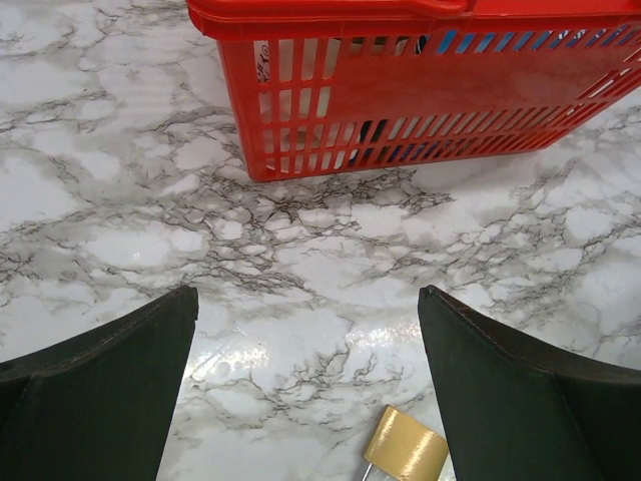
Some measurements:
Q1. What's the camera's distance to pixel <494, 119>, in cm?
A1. The depth is 39.2 centimetres.

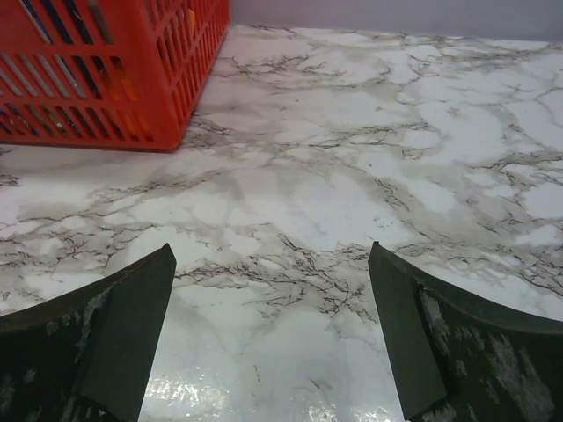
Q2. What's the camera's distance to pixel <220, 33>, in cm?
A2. The depth is 43.1 centimetres.

